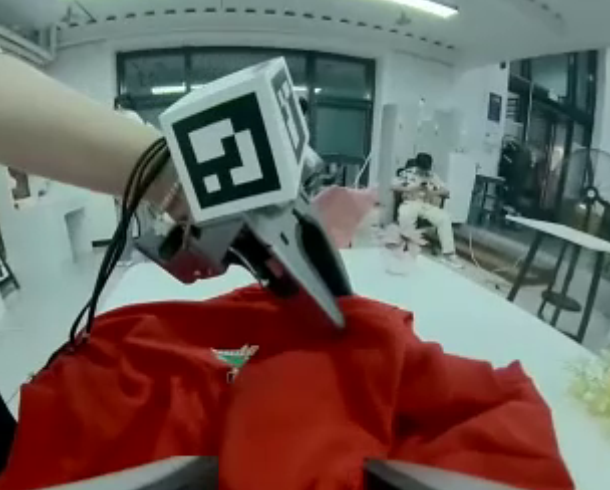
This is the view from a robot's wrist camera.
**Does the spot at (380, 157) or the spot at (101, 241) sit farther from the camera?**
The spot at (380, 157).

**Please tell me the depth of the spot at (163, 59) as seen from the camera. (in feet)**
12.4 ft.

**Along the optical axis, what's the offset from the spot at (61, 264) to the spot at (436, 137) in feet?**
4.8 ft.

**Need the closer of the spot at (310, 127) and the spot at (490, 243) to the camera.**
The spot at (490, 243).

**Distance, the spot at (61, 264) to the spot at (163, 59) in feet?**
9.9 ft.

